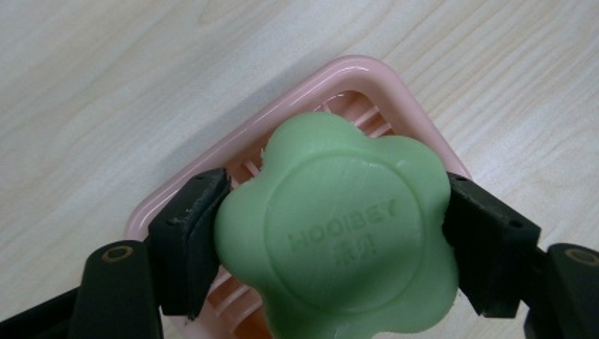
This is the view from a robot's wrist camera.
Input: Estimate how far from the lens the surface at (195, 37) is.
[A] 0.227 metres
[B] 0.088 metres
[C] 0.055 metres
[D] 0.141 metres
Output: D
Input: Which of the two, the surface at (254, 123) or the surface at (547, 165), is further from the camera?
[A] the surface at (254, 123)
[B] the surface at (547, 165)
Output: B
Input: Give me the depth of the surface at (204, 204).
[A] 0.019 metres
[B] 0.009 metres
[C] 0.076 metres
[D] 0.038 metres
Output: C
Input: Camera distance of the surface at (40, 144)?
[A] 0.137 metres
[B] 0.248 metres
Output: A
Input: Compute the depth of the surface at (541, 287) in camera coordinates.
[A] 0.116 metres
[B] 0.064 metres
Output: B
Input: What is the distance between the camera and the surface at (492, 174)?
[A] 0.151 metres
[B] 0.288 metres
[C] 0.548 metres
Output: A
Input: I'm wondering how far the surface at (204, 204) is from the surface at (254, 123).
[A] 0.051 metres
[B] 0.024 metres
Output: A
